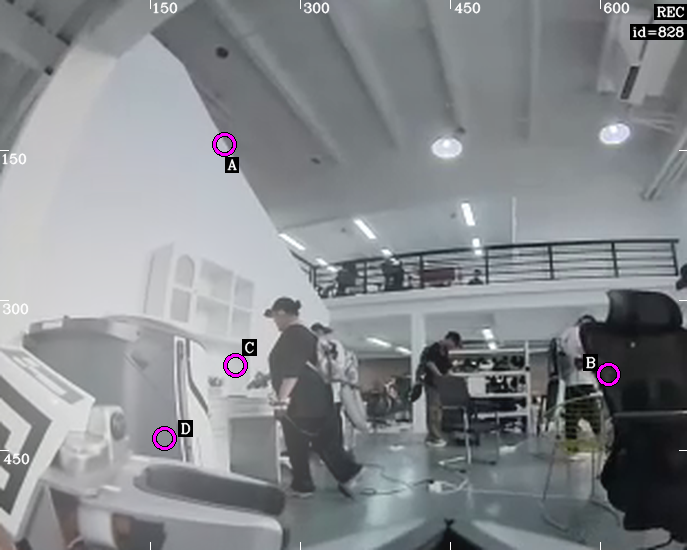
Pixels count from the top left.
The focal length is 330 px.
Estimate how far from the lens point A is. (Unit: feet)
Approximately 11.9 feet.

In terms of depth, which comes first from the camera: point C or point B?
Point B, by the look of it.

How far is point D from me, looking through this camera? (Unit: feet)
Its depth is about 3.9 feet.

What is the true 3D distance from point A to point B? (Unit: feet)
Around 12.8 feet.

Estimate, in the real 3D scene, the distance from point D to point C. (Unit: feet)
I get 6.7 feet.

